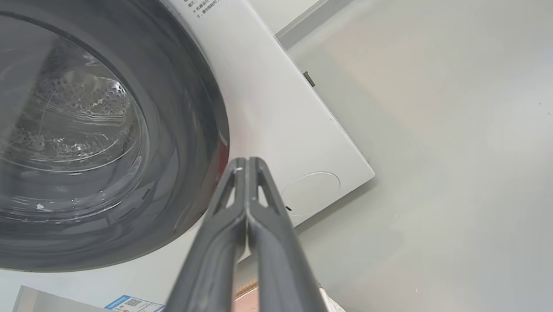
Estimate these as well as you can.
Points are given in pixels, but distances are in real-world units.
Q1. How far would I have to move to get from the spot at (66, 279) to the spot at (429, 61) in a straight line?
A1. about 886 mm

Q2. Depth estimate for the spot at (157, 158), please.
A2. about 432 mm

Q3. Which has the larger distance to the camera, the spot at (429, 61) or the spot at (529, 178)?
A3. the spot at (429, 61)

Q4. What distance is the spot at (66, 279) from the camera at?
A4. about 556 mm

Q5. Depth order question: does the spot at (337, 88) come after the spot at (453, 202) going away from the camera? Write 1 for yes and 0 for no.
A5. 1

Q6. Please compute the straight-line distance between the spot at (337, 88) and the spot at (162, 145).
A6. about 575 mm

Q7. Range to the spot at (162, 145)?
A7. about 421 mm

